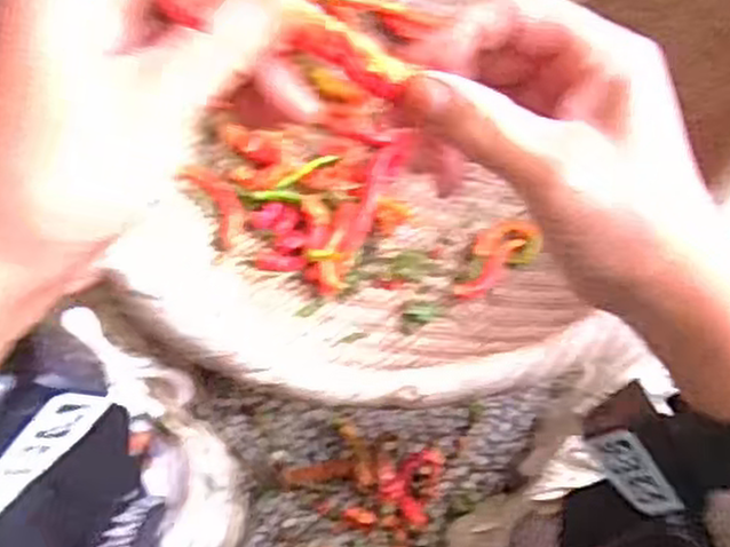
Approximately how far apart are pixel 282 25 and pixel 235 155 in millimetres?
382

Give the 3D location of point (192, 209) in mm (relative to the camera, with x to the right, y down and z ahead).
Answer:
(-121, -46, 617)

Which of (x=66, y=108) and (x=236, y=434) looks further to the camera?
(x=236, y=434)

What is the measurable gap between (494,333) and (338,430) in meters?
0.151

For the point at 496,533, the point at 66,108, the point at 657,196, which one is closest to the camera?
the point at 66,108

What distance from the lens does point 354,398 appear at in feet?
1.753

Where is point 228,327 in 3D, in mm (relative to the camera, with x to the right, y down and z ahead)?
(-87, 34, 563)

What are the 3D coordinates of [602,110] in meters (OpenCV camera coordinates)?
(0.073, -0.050, 0.253)

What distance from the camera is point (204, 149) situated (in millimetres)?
634

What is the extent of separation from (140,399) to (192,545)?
0.127m

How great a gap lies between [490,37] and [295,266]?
36.7 cm

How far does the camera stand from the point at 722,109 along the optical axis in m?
0.565

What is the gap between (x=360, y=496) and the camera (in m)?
0.658

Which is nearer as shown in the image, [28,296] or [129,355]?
[28,296]

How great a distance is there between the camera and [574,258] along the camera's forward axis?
10.21 inches

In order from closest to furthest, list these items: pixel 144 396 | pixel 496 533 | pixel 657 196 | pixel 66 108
pixel 66 108 → pixel 657 196 → pixel 144 396 → pixel 496 533

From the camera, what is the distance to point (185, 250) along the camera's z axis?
0.592m

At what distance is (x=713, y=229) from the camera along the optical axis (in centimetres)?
26.8

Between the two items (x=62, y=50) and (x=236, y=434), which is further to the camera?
(x=236, y=434)

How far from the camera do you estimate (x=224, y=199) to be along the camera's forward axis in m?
0.615

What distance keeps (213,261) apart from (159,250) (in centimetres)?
4.0

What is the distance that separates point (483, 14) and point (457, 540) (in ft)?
1.577

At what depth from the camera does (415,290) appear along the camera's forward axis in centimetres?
62.9
